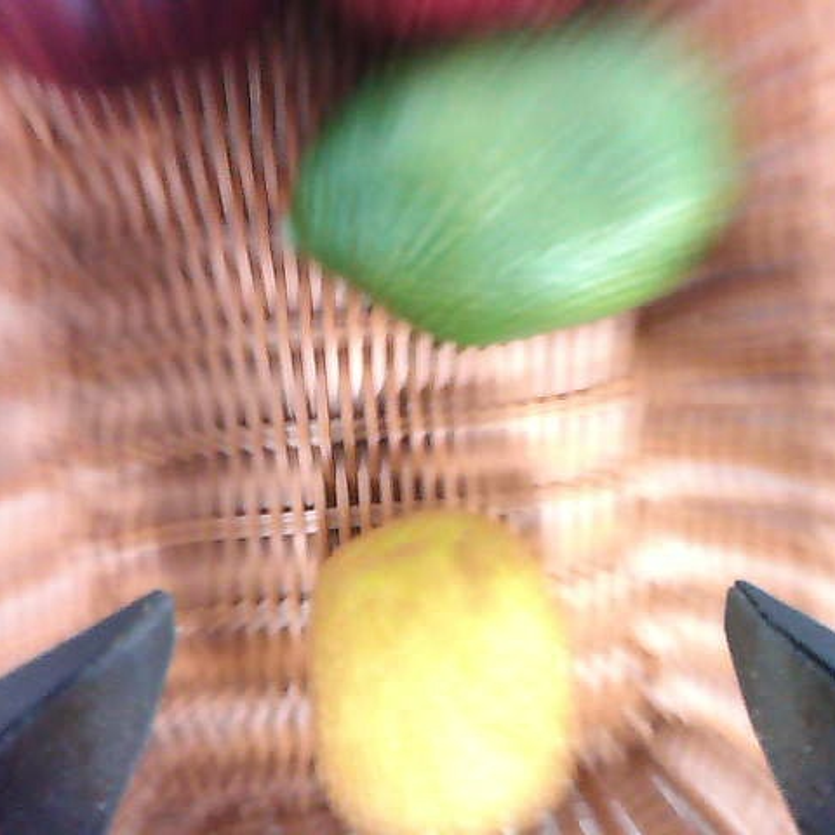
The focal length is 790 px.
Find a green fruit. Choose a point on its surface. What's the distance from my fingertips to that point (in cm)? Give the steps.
Where the fingertips would meet: pixel (459, 608), depth ~ 12.3 cm
Green fruit: pixel (519, 174), depth ~ 15.3 cm
Ahead = object depth - fingertip depth = 15.3 - 12.3 = 3.0 cm
Right of the fingertips ~ 1.2 cm
Down from the fingertips ~ -7.7 cm
Straight-line distance = sqrt(ahead**2 + right**2 + down**2) = sqrt(3.0**2 + 1.2**2 + (-7.7)**2) = 8.4 cm
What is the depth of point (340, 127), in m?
0.169
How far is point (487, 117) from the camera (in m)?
0.154
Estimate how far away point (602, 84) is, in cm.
15.7
